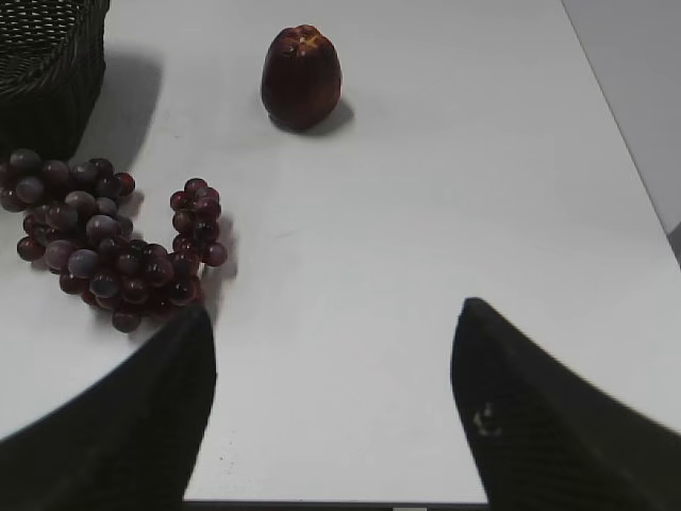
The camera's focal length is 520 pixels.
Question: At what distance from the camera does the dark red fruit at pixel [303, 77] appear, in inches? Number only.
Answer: 15.8

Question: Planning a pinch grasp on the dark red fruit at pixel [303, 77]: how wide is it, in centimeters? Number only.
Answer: 6.4

